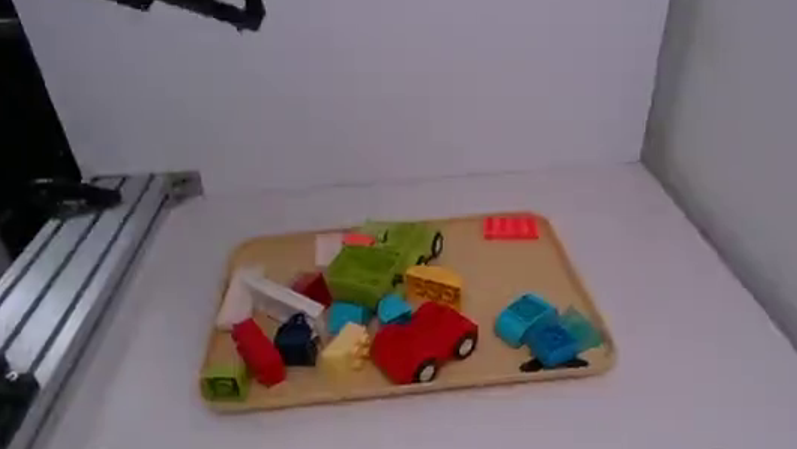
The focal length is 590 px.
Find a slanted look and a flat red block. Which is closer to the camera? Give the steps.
Slanted look: pixel (434, 284), depth ≈ 59.2 cm
Flat red block: pixel (511, 226), depth ≈ 71.3 cm
Depths: 59.2 < 71.3
Closer to the camera: slanted look
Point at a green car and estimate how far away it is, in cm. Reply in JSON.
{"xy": [406, 242], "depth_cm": 65.7}
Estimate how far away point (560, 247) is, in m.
0.67
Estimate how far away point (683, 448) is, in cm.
45.8
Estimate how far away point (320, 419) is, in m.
0.50
